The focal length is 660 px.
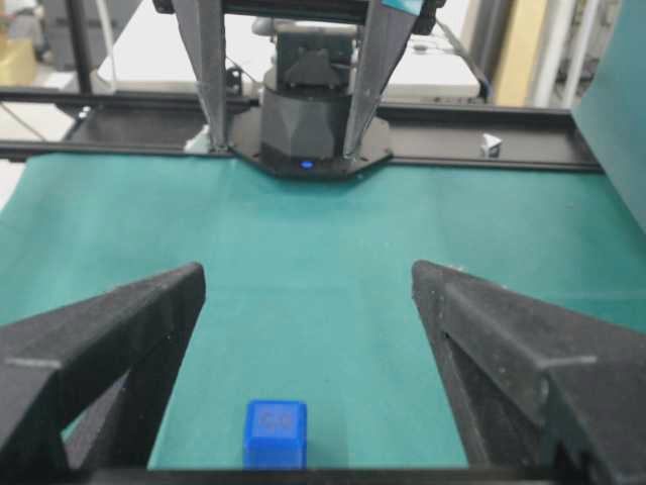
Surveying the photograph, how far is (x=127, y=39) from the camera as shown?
1.081 metres

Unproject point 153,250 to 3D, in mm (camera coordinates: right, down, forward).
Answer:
(-153, -2, 611)

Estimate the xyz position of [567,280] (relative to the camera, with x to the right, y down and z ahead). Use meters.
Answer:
(0.233, 0.026, 0.614)

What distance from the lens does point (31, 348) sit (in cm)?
9.4

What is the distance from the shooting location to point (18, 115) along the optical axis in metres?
0.862

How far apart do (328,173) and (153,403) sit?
60.0cm

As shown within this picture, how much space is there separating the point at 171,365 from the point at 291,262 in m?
0.477

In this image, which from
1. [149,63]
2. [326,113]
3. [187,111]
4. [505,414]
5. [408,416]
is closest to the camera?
[505,414]

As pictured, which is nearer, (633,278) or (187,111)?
(633,278)

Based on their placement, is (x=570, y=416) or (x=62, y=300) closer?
(x=570, y=416)

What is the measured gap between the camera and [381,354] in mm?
526

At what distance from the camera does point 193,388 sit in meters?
0.480

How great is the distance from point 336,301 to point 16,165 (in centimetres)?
42.3

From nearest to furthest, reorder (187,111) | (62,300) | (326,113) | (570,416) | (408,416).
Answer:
1. (570,416)
2. (408,416)
3. (62,300)
4. (326,113)
5. (187,111)

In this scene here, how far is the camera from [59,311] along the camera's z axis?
0.112 metres

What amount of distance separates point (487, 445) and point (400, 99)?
968 mm

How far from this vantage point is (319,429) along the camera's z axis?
0.460m

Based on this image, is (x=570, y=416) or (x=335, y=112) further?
(x=335, y=112)

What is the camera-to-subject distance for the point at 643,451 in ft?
0.254

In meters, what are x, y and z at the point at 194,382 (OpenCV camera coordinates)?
(-0.092, 0.096, 0.485)

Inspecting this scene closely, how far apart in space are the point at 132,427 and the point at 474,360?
0.212 feet

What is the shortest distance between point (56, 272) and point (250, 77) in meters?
0.432

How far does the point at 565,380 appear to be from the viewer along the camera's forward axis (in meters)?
0.090
